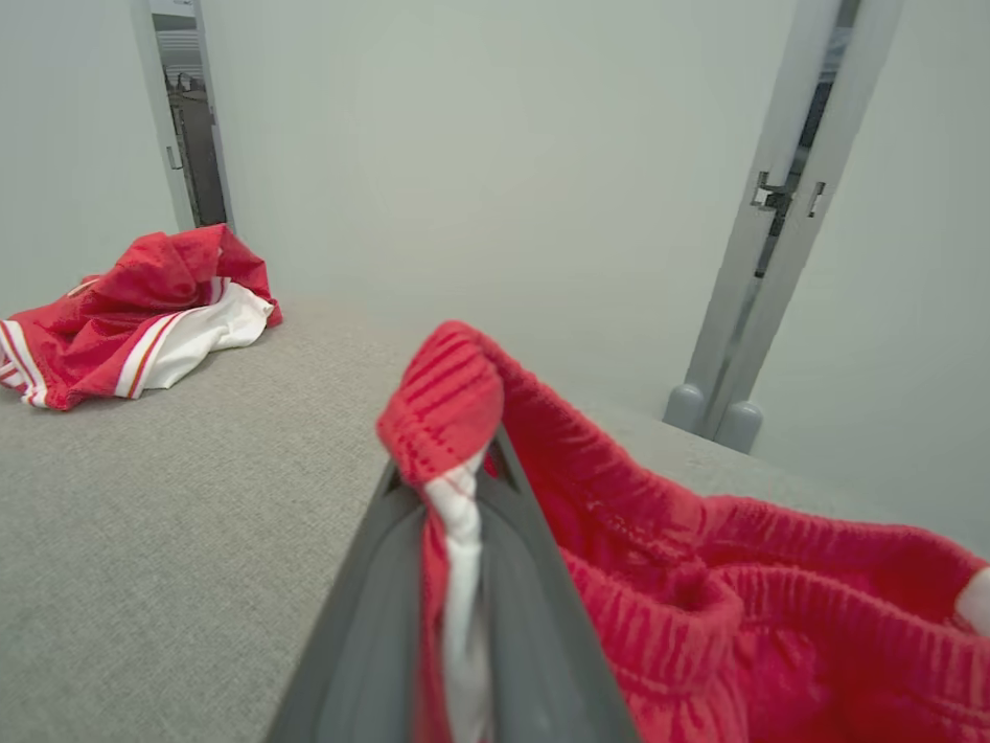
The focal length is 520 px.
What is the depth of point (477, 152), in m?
0.710
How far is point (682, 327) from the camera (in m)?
0.632
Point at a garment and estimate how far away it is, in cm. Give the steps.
Position in the image: (180, 305)
Edges: (12, 388), (257, 257)
Apparent size = √((257 − 12)² + (388 − 257)²) = 278 px
True size ≈ 21.6 cm
Depth = focal length × true size ÷ apparent size = 520 × 21.6 ÷ 278 = 40.4 cm
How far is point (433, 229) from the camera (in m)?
0.807
